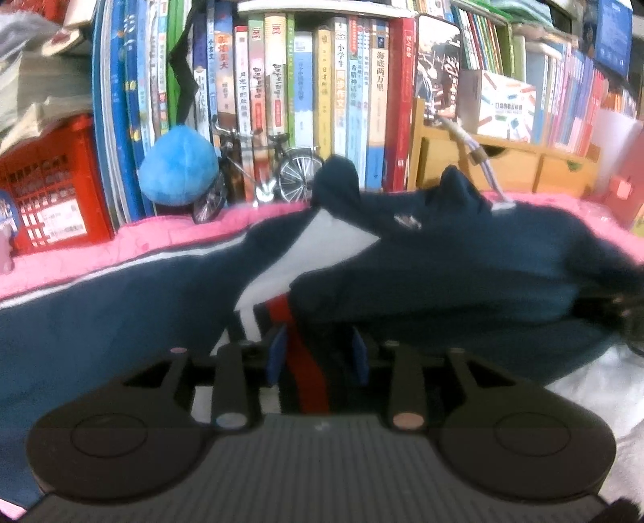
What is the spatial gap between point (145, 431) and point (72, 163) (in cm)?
29.4

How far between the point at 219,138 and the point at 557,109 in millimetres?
534

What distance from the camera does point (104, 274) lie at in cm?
19.2

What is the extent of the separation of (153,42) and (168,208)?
0.579 ft

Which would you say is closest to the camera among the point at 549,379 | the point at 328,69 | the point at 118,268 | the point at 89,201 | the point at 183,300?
the point at 549,379

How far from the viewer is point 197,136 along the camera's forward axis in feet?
0.766

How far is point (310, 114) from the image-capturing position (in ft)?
1.059

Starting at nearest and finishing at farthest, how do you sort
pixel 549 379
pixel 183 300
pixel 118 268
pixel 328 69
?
pixel 549 379 < pixel 183 300 < pixel 118 268 < pixel 328 69

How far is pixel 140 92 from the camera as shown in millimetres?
216

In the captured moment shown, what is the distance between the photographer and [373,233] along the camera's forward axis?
22.0cm

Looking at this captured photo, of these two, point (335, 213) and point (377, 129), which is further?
point (377, 129)

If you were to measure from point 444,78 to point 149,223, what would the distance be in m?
0.401

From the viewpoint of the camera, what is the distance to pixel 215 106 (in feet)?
0.893

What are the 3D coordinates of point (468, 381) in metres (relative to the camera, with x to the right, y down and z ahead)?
(0.040, 0.033, 0.070)

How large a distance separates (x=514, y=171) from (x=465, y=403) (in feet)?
1.413

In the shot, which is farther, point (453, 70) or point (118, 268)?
point (453, 70)

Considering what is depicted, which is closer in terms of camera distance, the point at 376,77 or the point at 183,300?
the point at 183,300

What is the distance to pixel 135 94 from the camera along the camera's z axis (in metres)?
0.215

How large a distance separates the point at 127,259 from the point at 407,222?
25.3cm

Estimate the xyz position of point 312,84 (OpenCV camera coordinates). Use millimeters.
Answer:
(-11, -204, 303)

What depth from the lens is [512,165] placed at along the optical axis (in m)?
0.360

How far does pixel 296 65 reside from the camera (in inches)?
11.27

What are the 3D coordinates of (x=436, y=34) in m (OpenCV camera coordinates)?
(0.152, -0.300, 0.291)
